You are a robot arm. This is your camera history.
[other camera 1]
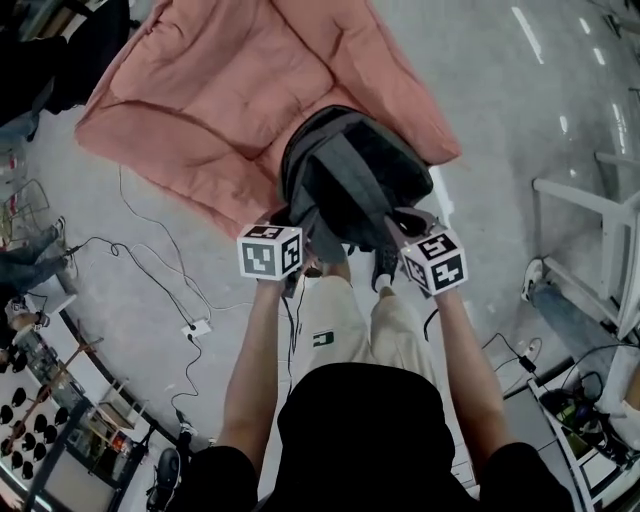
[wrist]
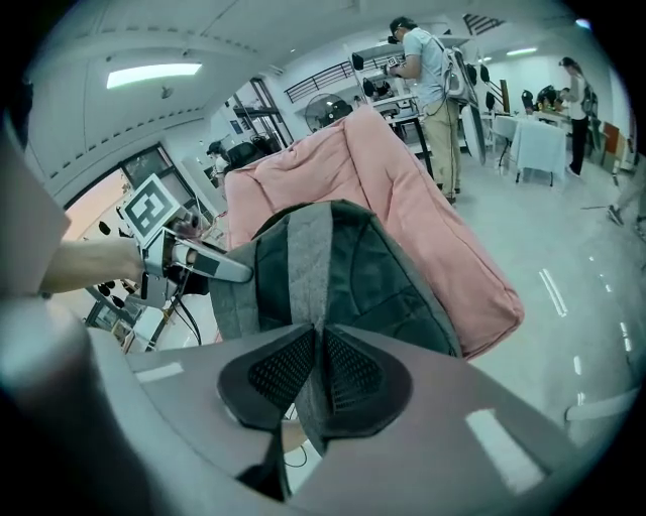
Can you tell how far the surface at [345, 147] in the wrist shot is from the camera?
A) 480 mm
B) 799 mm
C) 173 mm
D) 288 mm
A
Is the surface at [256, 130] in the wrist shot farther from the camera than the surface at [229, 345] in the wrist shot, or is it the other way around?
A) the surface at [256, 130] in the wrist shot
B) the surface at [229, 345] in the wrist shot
A
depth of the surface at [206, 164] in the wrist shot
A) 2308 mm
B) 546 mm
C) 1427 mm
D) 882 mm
A
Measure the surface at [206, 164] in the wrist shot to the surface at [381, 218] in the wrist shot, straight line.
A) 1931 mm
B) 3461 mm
B
